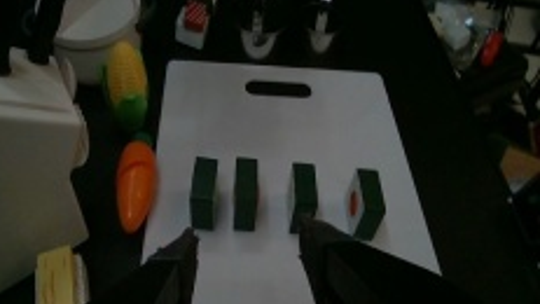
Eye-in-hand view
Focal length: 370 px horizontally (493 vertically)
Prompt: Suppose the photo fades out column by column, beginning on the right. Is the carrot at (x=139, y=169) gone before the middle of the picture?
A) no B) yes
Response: A

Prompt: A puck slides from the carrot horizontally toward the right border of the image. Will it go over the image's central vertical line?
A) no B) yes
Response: B

